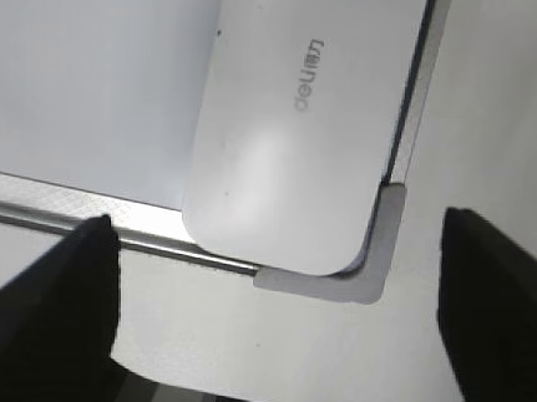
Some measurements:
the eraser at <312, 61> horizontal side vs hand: right
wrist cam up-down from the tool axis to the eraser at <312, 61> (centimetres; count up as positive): 0.9
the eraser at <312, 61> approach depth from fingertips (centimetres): 9.2
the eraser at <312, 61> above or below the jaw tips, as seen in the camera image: above
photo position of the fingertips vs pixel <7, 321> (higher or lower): higher
